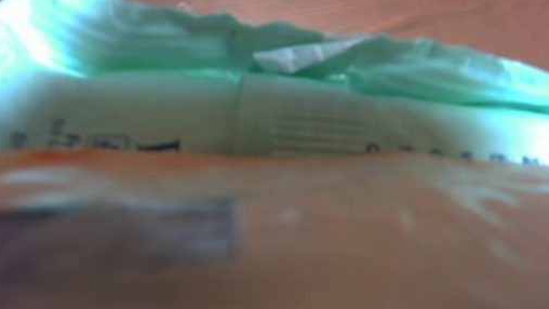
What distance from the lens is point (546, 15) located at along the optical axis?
0.414 m

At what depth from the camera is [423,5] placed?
391mm

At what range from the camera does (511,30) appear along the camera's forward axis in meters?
0.406

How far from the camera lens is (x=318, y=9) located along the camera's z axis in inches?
14.72

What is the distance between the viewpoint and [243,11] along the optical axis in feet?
1.191
